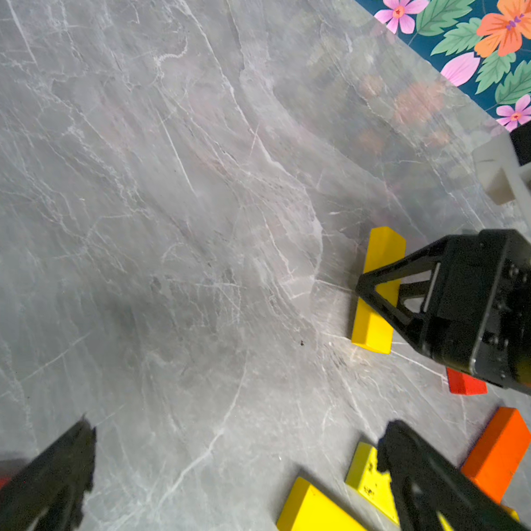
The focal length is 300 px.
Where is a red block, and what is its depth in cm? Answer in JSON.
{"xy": [470, 388], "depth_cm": 25.5}
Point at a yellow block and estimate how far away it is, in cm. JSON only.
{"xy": [372, 332], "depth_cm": 22.2}
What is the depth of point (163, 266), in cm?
19.1
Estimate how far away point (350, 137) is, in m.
0.30
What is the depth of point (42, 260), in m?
0.17
